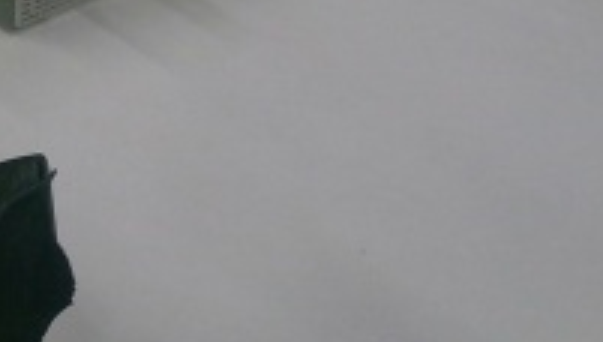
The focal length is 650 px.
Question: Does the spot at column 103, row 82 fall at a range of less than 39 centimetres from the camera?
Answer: Yes.

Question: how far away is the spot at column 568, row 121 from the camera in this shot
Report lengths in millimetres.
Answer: Around 262 millimetres.

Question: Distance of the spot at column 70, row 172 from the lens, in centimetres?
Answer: Around 16.6 centimetres.

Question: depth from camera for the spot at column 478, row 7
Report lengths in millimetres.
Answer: Around 303 millimetres.

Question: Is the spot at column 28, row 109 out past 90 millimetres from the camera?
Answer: Yes.

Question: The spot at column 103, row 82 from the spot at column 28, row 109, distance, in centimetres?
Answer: Around 2.4 centimetres.

